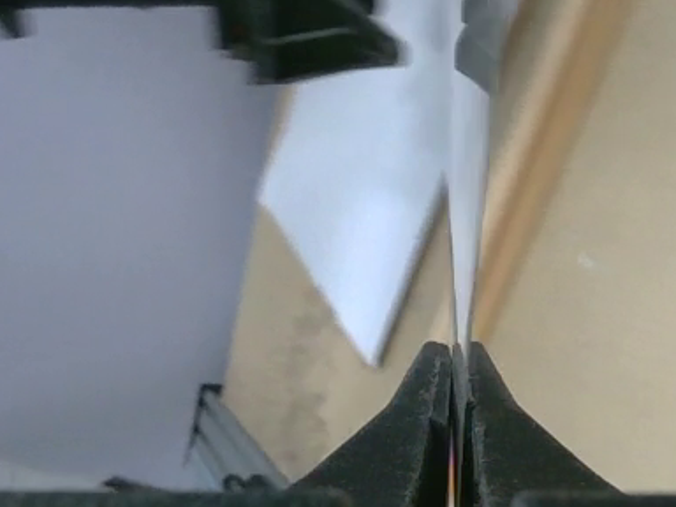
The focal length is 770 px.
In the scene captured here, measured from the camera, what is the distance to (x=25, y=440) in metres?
0.789

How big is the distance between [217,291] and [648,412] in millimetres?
584

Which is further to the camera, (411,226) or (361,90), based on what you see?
(361,90)

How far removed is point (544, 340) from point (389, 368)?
0.152 meters

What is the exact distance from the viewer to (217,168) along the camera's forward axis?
0.801 m

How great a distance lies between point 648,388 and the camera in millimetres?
304

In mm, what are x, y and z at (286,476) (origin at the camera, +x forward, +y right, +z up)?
(630, -40, -181)

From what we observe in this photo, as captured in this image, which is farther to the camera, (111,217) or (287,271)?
(111,217)

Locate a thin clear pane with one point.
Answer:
(467, 198)

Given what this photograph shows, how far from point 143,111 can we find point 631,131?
536 mm

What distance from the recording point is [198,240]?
80.8 centimetres

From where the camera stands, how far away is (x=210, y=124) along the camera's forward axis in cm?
78.8

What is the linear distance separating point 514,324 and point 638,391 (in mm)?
92

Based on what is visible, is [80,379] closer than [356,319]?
No

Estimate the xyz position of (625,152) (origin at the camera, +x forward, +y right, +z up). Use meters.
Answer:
(0.337, 0.132, 0.047)

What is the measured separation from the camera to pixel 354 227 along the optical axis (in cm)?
57.0

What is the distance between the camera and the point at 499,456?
0.086m

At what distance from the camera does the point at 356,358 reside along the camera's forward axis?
547 mm
